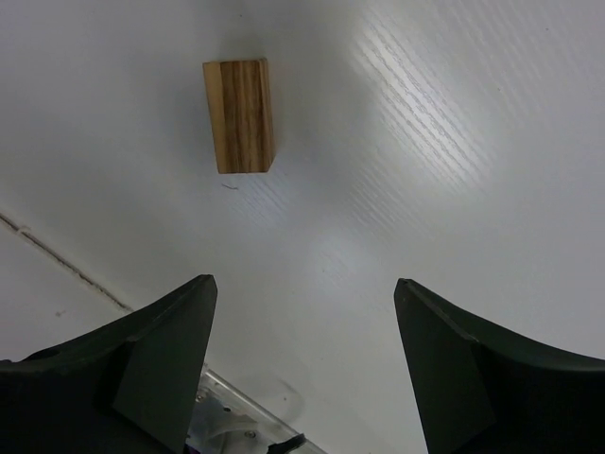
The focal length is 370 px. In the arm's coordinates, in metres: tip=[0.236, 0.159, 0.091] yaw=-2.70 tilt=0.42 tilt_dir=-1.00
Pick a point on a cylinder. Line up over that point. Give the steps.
Cylinder: pixel (239, 115)
Spot straight below the gripper: (313, 194)
Error right in the picture ≈ -0.038 m
Error up in the picture ≈ 0.055 m
Picture right, in the arm's axes = (cos(yaw), sin(yaw)) = (cos(-2.70), sin(-2.70)) = (-0.904, -0.427)
Picture up, in the arm's axes = (-sin(yaw), cos(yaw)) = (0.427, -0.904)
Move = error right · picture right + error up · picture up = -0.038 · (-0.904, -0.427) + 0.055 · (0.427, -0.904) = (0.058, -0.033) m
New position = tip + move = (0.236, 0.159) + (0.058, -0.033) = (0.294, 0.126) m
Distance to move = √(0.058² + (-0.033)²) = 0.067 m
Lined up before moving (within 0.02 m)? 0.067 ≥ 0.02, so no
